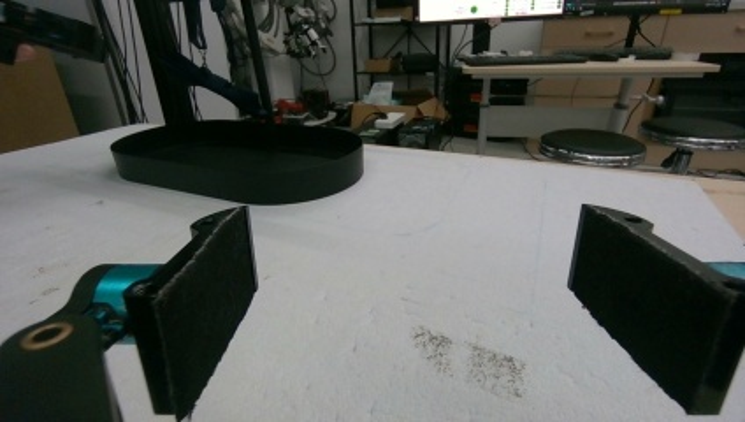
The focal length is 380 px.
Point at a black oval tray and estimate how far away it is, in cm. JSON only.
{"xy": [236, 146], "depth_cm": 49.7}
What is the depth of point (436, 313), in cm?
19.6
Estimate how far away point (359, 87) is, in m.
3.15
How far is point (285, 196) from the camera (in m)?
0.32
